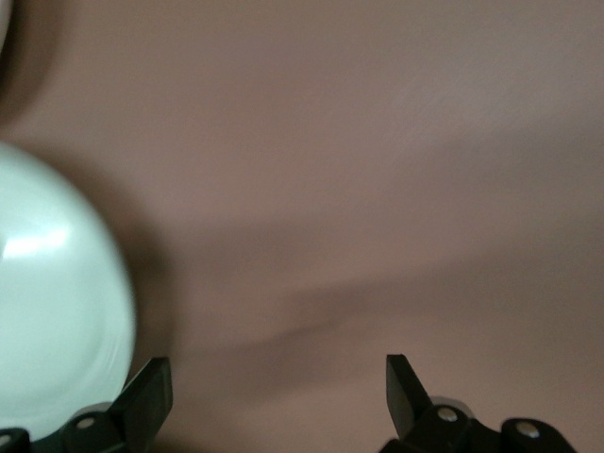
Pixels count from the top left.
Need depth of point (214,226) from the camera.
Answer: Roughly 0.220 m
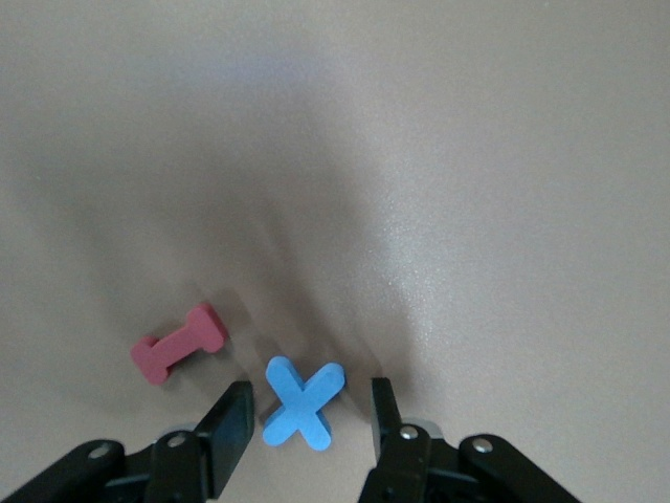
Need depth of point (620,46) from the camera.
Answer: Roughly 0.149 m
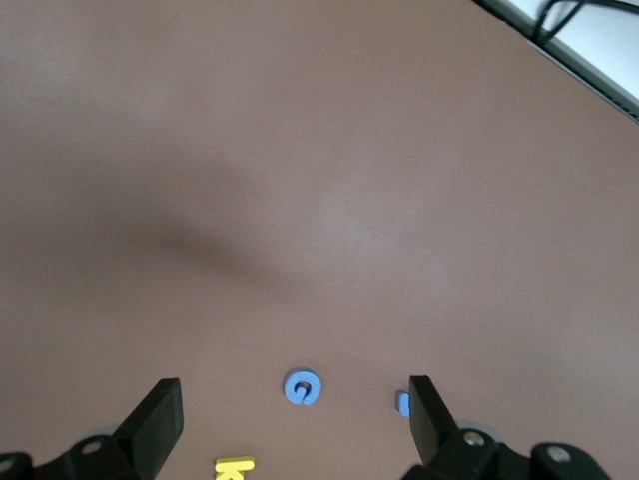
Need depth of point (393,46) from the camera.
Answer: Roughly 0.331 m
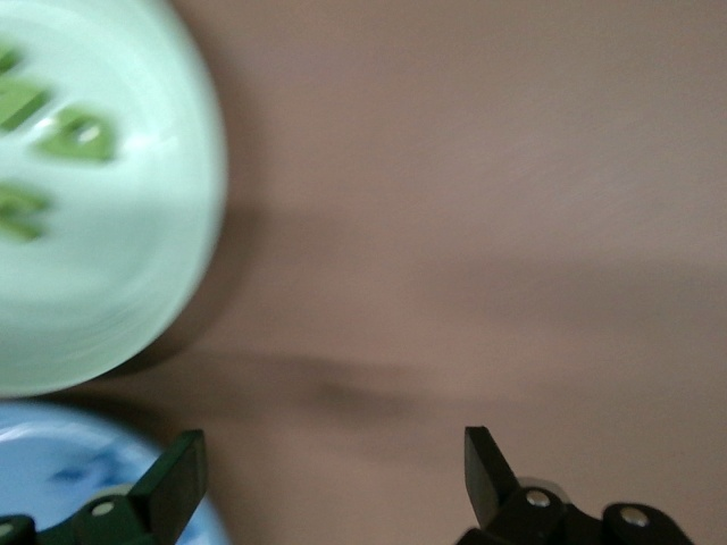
Need depth of point (299,298) from the camera.
Answer: Roughly 0.220 m
